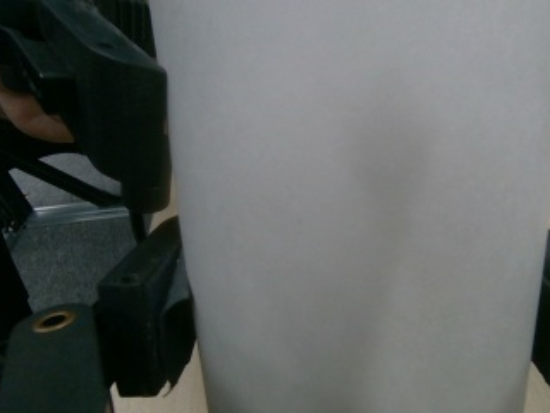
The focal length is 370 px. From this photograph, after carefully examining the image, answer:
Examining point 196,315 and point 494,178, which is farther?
point 196,315

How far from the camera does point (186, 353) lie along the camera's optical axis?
75 millimetres

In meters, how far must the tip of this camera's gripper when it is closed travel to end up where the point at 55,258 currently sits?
1.241

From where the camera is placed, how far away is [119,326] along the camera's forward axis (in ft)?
0.219

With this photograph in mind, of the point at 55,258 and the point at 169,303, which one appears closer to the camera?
the point at 169,303

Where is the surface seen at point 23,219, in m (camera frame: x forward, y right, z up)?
(1.281, -0.808, -0.042)

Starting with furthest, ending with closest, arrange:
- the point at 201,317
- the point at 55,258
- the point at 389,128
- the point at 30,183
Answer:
the point at 30,183 > the point at 55,258 > the point at 201,317 > the point at 389,128

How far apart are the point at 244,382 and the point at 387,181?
4.2 cm

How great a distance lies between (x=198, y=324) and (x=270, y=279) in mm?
24

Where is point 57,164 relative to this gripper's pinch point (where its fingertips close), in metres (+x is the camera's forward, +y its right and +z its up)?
(1.395, -0.846, 0.168)

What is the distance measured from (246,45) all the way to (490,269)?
4.7 centimetres

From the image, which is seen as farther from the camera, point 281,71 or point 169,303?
point 169,303

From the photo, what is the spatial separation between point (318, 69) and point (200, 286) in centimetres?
4.2

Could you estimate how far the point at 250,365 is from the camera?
0.203ft

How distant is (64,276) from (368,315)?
1218mm

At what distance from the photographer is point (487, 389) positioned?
5.9cm

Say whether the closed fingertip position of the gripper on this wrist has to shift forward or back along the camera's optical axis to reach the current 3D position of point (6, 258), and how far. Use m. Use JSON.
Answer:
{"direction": "forward", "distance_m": 0.305}

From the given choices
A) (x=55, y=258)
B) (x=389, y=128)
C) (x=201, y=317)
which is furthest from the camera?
(x=55, y=258)

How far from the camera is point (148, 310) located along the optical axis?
0.066 meters

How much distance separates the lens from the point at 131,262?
7.4 cm

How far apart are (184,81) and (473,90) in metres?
0.040

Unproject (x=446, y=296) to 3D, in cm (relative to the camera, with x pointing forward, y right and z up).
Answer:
(5.2, 2.5, -1.3)

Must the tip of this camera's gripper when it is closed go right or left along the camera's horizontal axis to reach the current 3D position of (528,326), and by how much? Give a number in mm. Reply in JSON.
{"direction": "right", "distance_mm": 25}

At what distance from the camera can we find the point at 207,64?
0.052 meters

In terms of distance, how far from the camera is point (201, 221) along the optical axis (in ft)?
0.199

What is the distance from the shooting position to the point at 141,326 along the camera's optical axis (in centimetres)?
6.6

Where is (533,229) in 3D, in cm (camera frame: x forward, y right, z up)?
(5.5, 4.1, -0.4)
